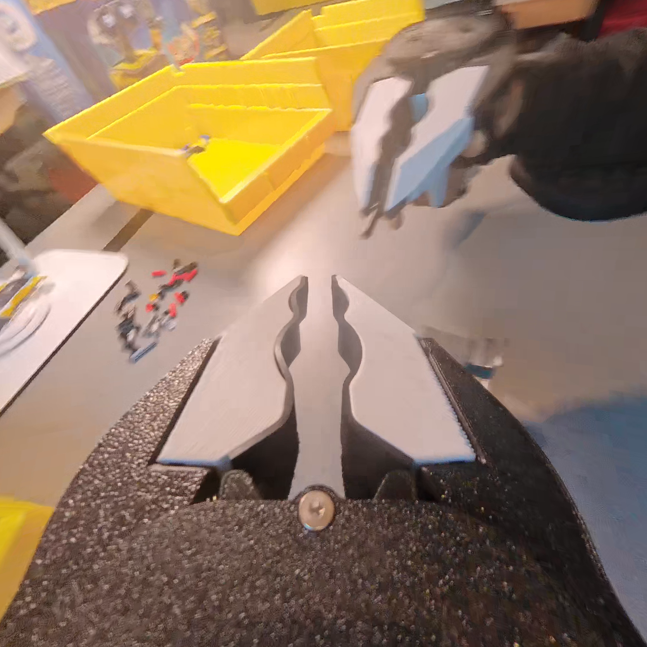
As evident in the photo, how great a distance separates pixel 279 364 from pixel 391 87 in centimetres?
18.8

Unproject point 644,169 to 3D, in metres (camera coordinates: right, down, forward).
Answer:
(0.254, -0.122, 0.241)

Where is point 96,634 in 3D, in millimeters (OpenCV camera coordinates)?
(-29, 39, 41)

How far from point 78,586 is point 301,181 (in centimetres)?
40.7

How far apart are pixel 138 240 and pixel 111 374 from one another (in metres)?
0.195

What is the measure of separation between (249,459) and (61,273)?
1.421 feet

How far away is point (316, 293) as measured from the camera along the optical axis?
0.277 m

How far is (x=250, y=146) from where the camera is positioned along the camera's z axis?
1.557 ft

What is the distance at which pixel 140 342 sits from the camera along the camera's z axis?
0.285 metres

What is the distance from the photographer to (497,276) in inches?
9.75

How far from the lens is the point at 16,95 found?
10.92 inches

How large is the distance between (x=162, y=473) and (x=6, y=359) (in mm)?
361

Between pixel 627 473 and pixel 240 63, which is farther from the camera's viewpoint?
pixel 240 63

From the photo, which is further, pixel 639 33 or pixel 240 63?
pixel 240 63

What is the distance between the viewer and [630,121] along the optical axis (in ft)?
0.718

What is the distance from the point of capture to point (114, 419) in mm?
243

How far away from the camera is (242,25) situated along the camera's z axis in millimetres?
743

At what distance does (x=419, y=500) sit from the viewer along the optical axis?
0.203 ft

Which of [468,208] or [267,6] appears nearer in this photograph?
[468,208]

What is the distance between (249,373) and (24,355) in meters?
0.340

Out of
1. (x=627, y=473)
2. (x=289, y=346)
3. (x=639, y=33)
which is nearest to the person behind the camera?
(x=289, y=346)

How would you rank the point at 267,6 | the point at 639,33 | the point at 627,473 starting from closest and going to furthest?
1. the point at 627,473
2. the point at 639,33
3. the point at 267,6

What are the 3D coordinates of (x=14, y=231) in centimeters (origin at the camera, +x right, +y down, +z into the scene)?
(-178.1, -53.2, 179.4)
